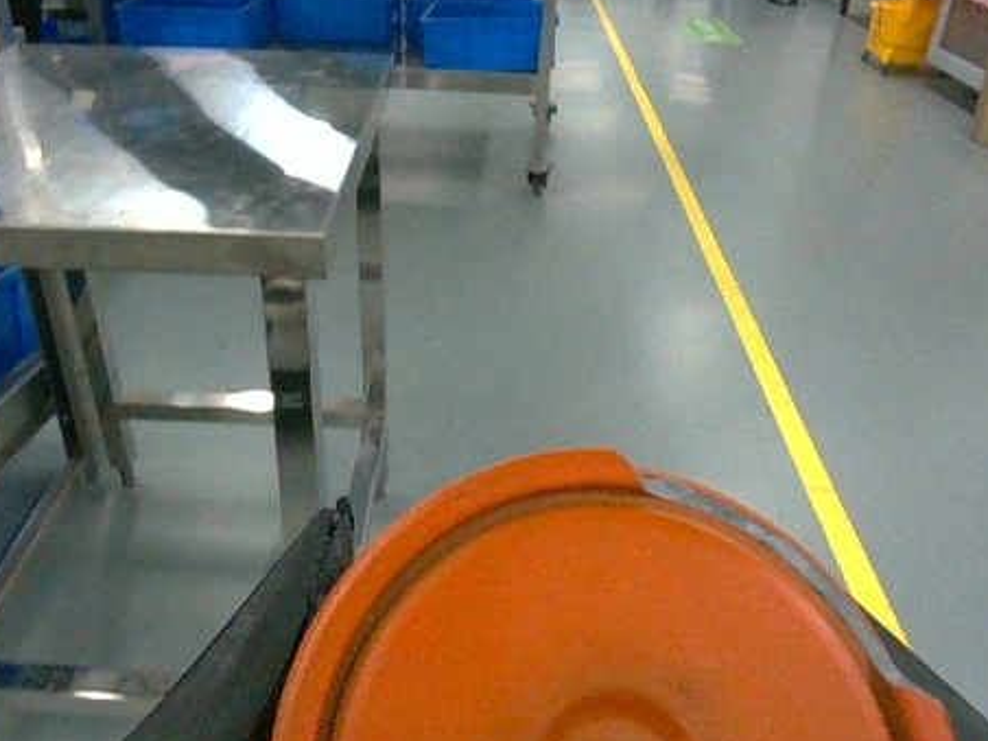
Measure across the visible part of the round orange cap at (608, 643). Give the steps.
Actual size: about 4.4 cm
Edges: (302, 643), (881, 643)
Apparent size = 881 - 302 = 579 px
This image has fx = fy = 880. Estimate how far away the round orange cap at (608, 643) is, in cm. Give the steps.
Depth = focal length * actual size / apparent size = 880 * 4.4 / 579 = 6.7 cm
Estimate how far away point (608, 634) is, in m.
0.064
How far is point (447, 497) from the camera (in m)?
0.072
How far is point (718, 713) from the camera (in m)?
0.068
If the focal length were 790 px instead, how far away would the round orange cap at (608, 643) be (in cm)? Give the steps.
Depth = focal length * actual size / apparent size = 790 * 4.4 / 579 = 6.0 cm
